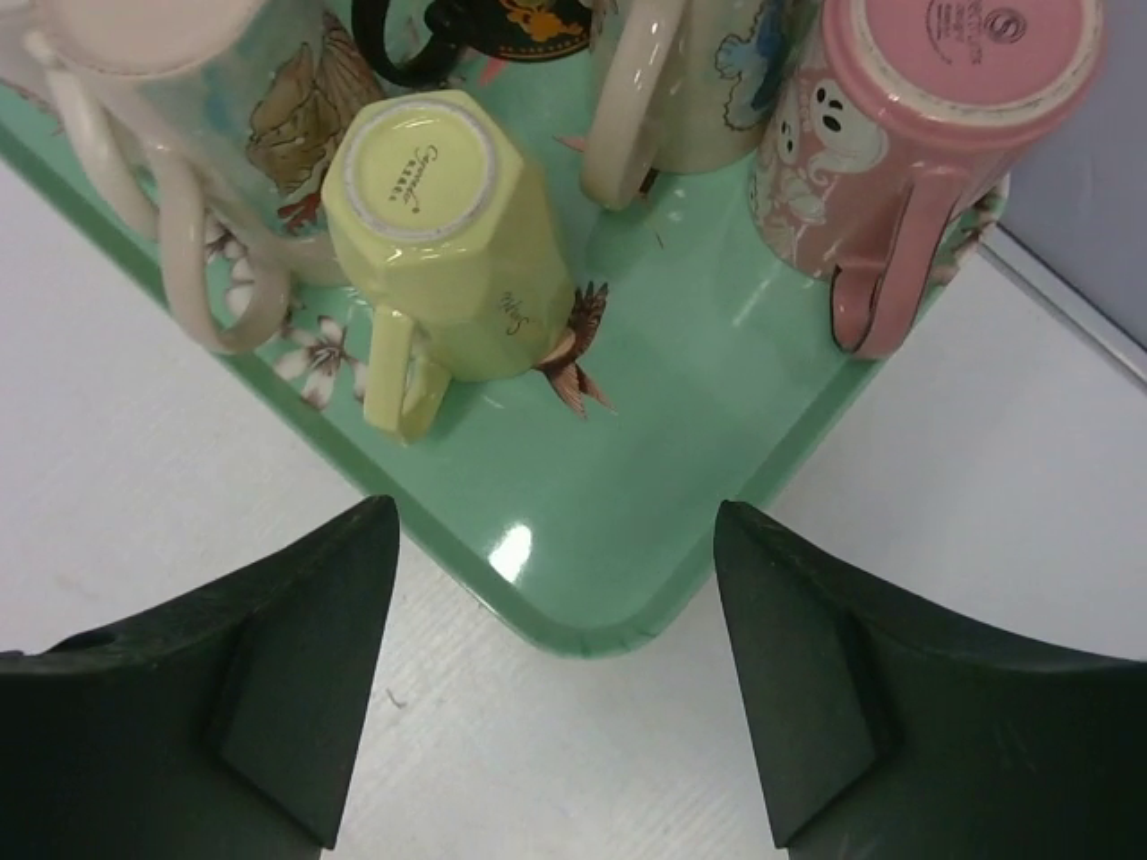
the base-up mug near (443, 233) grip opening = 0.070 meters.
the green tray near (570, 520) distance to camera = 0.307 meters.
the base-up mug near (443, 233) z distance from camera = 0.212 meters.
